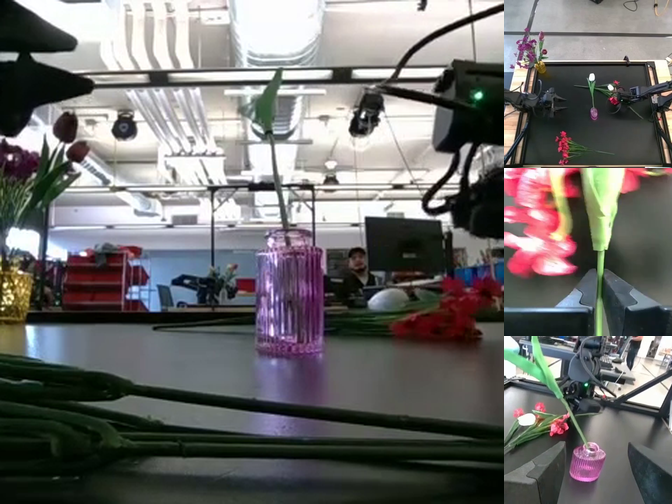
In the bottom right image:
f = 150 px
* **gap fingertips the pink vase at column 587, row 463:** 20.3 cm.
